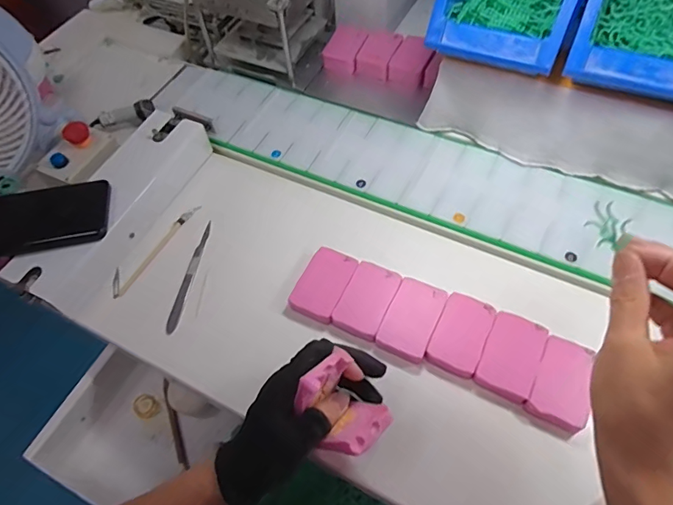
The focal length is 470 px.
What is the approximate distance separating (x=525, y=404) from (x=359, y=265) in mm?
191

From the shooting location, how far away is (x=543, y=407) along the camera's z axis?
1.263ft

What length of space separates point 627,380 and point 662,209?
12.87 inches

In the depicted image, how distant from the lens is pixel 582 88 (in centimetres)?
46.3

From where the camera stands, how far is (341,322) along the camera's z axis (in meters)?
0.44

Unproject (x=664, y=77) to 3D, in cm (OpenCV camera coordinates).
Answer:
(27.9, -14.9, 40.4)

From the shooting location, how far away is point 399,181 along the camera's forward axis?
1.739 ft

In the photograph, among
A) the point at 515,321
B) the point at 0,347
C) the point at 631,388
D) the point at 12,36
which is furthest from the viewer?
the point at 0,347

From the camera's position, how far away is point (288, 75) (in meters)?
0.62

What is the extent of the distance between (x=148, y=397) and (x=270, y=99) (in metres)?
0.40

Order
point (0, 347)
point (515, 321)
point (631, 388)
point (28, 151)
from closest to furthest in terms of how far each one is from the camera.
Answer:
point (631, 388)
point (515, 321)
point (28, 151)
point (0, 347)

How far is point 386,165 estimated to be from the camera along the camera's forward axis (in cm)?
54.4

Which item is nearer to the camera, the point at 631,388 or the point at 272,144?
the point at 631,388

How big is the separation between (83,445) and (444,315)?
39.9cm

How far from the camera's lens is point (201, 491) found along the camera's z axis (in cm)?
34.1

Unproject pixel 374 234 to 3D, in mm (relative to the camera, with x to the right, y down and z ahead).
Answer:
(42, -20, 516)

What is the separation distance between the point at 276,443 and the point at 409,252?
0.820 ft

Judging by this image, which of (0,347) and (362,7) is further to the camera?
(0,347)

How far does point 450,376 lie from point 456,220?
16.8 centimetres

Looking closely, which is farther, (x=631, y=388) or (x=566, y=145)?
(x=566, y=145)

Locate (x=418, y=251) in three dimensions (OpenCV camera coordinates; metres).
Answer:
(0.089, -0.001, 0.509)

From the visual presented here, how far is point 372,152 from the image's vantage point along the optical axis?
55.6cm

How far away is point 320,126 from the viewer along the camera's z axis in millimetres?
591
